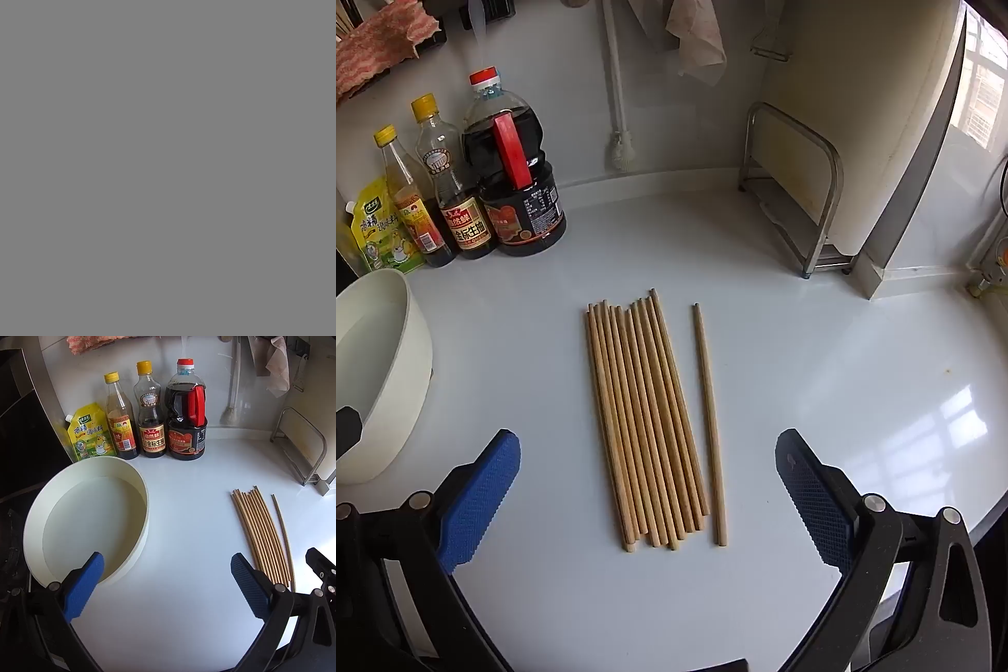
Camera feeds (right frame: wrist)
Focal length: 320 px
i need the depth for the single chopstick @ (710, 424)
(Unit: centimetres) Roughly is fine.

Maybe 27 centimetres.

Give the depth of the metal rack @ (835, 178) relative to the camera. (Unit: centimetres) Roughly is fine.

Roughly 26 centimetres from the viewpoint.

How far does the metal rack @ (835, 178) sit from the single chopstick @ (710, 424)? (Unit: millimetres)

I'd say 267 millimetres.

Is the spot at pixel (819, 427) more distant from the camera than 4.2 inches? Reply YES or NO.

YES.

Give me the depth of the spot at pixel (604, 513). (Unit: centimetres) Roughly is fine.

Around 22 centimetres.

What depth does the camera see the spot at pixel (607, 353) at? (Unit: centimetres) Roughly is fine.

About 30 centimetres.

